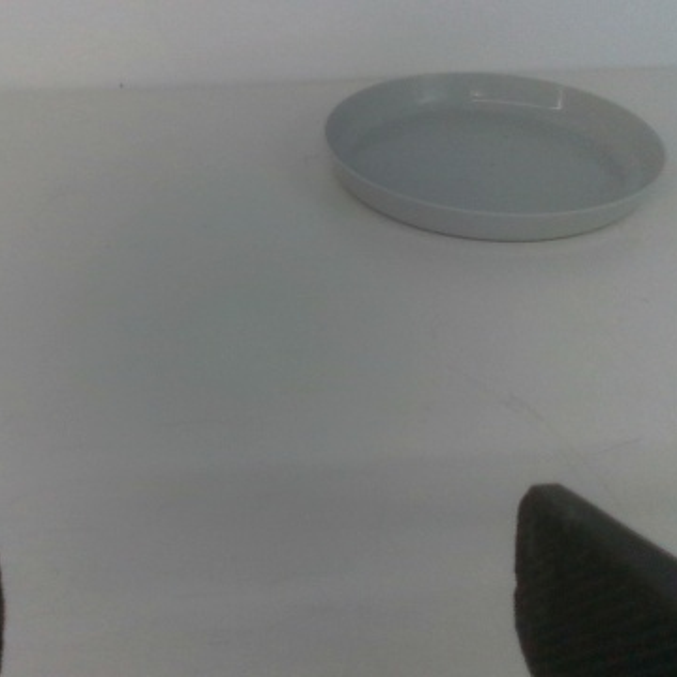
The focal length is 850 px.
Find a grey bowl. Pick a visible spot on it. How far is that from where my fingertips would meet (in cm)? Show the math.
Where the fingertips would meet: pixel (264, 560), depth ≈ 11.9 cm
Grey bowl: pixel (489, 157), depth ≈ 49.6 cm
Ahead = object depth − fingertip depth = 49.6 − 11.9 = 37.7 cm
Right of the fingertips ≈ 14.3 cm
Down from the fingertips ≈ -13.7 cm
Distance = √(ahead² + right² + down²) = √(37.7² + 14.3² + (-13.7)²) = 42.6 cm
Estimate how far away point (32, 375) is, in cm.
34.8
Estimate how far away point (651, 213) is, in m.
0.446
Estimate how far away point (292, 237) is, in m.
0.433
